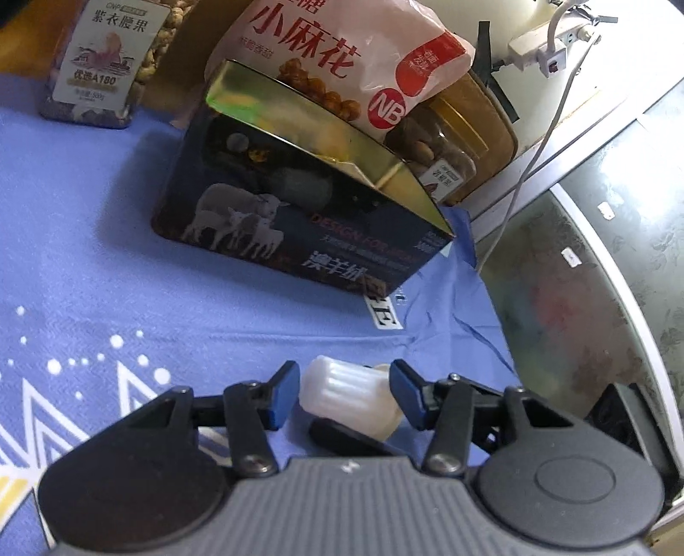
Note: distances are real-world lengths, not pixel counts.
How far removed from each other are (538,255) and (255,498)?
0.62m

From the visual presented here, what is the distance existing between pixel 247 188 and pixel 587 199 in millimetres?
594

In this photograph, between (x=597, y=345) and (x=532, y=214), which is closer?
(x=597, y=345)

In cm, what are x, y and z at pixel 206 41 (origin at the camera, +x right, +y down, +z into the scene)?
(-13.2, -23.2, 20.0)

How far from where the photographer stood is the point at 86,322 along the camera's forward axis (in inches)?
4.05

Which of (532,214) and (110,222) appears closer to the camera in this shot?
(110,222)

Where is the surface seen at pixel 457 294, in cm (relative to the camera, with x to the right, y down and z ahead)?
(14.4, -0.1, 41.2)

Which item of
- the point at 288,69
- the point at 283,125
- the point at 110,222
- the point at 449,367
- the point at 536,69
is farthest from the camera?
the point at 536,69

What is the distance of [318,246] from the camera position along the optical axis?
206 mm

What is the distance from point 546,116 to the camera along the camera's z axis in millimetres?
454

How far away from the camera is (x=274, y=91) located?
0.711 ft

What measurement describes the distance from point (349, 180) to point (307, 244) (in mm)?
53

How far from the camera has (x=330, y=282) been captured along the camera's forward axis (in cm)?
24.2

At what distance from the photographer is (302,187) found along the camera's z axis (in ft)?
0.54

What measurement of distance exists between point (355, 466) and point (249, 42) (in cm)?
28.6

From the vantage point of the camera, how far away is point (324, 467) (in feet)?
0.20

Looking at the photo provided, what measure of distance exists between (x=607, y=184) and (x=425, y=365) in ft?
1.71

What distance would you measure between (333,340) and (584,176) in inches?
22.85

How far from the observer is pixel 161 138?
20.6cm

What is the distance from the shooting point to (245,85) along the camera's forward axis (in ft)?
0.67

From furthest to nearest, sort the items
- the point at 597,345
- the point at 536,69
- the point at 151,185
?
the point at 597,345
the point at 536,69
the point at 151,185

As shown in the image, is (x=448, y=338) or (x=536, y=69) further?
(x=536, y=69)

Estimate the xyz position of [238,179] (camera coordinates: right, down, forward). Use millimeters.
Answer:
(-57, -59, 149)
